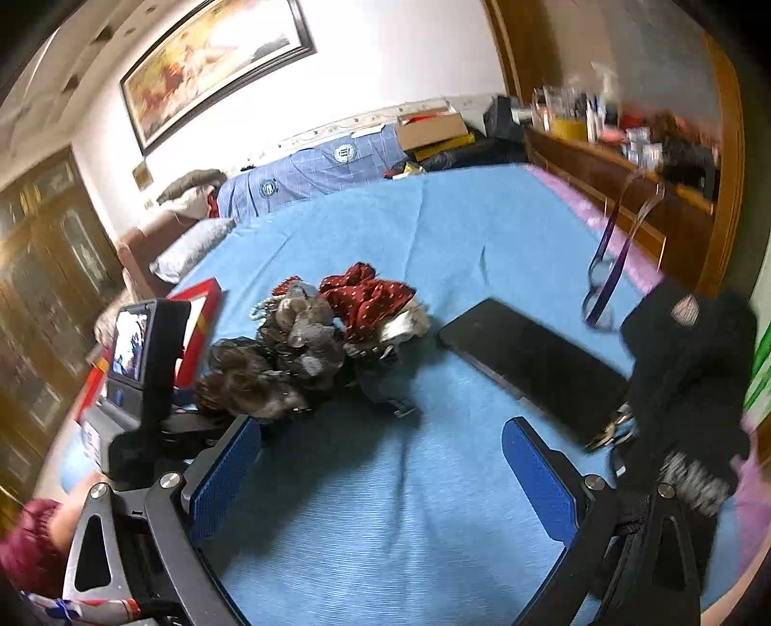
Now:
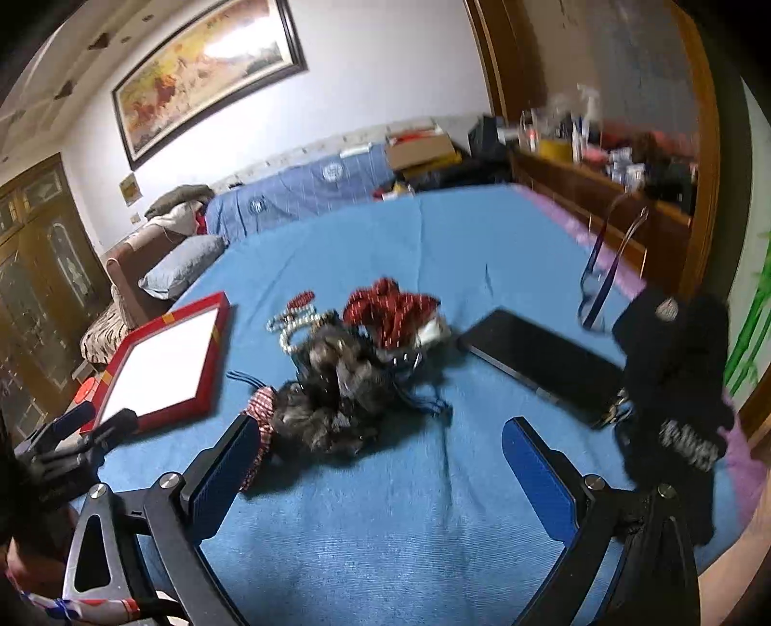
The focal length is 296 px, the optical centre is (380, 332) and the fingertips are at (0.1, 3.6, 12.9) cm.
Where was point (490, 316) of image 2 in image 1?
[478, 307]
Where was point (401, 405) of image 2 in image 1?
[362, 406]
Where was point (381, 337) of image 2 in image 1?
[347, 329]
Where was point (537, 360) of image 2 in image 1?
[526, 363]
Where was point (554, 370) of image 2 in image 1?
[545, 376]
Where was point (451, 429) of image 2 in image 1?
[414, 439]
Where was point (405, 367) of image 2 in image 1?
[372, 363]
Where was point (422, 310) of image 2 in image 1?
[392, 300]
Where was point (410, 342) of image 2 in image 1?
[377, 335]
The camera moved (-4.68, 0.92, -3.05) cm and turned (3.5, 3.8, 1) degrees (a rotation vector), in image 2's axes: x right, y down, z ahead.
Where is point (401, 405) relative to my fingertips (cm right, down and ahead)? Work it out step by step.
Same point in image 1: (362, 406)
Lens distortion: small
Without the rotation = (362, 406) rotated by (-3.5, -3.8, -1) degrees = (343, 427)
Shift in x = 343 - 401 = -58 px
Pixels from centre = 343 - 380 = -37 px
Depth = (focal length · move right - pixels from centre · move ahead) / shift = (296 · (-4.68) - (-37) · (-3.05)) / (-58) = (-1385.28 - 112.85) / (-58) = -1498.13 / (-58) = 25.8 cm
Right of the camera = (x - centre x) · depth / focal length = (401 - 380) · 25.8 / 296 = 1.8 cm
Down from the camera = (y - centre y) · depth / focal length = (405 - 332) · 25.8 / 296 = 6.4 cm
Offset = (right, down, depth) - fingertips = (1.8, 6.4, 25.8) - (0.1, 3.6, 12.9) = (1.7, 2.8, 12.9) cm
Would closing now pinch that exact spot? no
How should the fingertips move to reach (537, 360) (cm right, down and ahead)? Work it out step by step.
Same point in image 1: (526, 363)
Lens distortion: too large to triangulate
Depth by eye ≈ 25.3 cm
Right of the camera ≈ 15.0 cm
Down from the camera ≈ 2.7 cm
Offset = (right, down, depth) - fingertips = (15.0, 2.7, 25.3) - (0.1, 3.6, 12.9) = (14.9, -0.9, 12.4) cm
Would closing now pinch that exact spot? no
